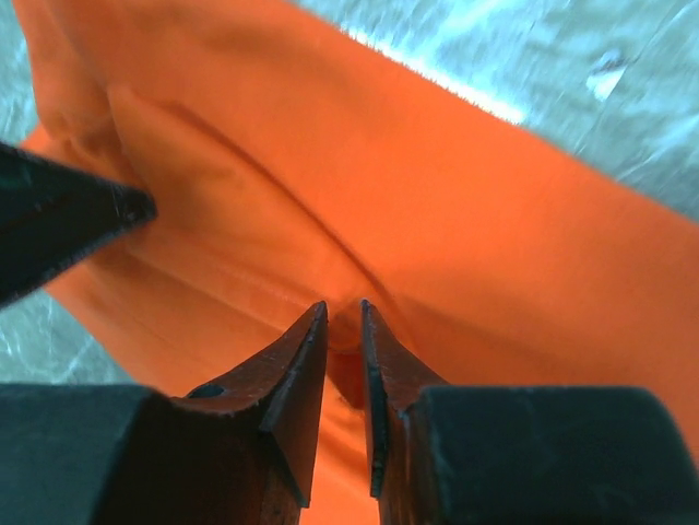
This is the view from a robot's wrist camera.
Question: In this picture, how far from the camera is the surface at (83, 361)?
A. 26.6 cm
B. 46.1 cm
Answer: A

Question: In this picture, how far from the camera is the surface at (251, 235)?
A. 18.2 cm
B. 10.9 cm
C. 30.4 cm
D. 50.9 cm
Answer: A

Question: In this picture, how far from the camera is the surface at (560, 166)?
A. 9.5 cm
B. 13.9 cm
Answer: B

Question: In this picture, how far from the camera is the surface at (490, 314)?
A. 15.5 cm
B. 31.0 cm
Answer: A

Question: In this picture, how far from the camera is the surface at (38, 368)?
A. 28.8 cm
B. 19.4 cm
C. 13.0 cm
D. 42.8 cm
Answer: A

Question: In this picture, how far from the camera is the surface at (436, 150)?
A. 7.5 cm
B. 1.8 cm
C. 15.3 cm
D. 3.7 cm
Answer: C

